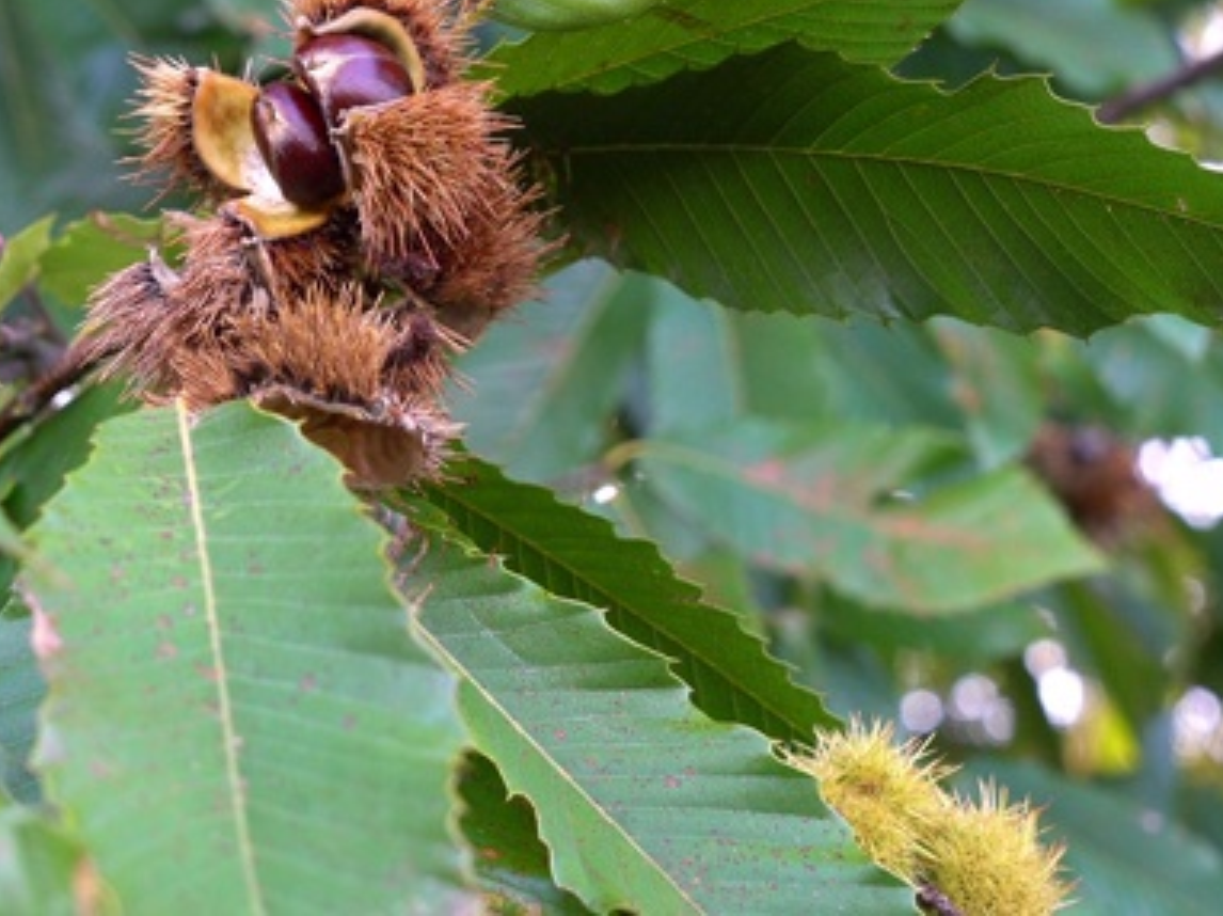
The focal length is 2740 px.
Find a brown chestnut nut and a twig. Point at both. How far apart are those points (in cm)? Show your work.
Brown chestnut nut: at (296, 145), depth: about 49.2 cm
Twig: at (33, 398), depth: about 55.9 cm
Gap across the image: about 7.1 cm
Depth gap = 55.9 - 49.2 = 6.7 cm
Distance = sqrt(gap across the image^2 + depth gap^2) = sqrt(7.1^2 + 6.7^2) = 9.8 cm
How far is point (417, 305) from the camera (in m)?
0.486
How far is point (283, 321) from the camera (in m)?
0.464
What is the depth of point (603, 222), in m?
0.530
